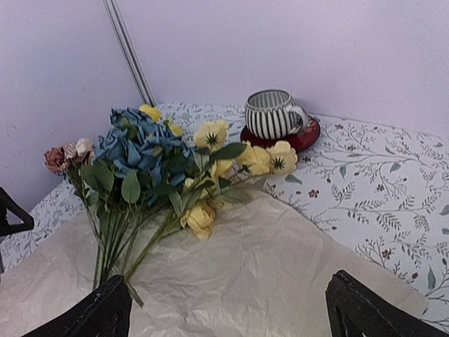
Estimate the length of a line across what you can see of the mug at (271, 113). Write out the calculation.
Physical span: about 9.6 cm
Edge pixels: (246, 123), (295, 105)
Span in pixels = sqrt((295 - 246)^2 + (123 - 105)^2) = 52 px
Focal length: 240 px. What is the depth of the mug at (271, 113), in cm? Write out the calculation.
Depth = focal length * physical span / span in pixels = 240 * 9.6 / 52 = 44.3 cm
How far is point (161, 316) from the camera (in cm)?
23.5
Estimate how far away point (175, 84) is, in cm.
70.6
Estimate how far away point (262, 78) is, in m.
0.528
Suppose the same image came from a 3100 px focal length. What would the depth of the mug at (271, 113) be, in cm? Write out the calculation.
Depth = focal length * physical span / span in pixels = 3100 * 9.6 / 52 = 572.3 cm
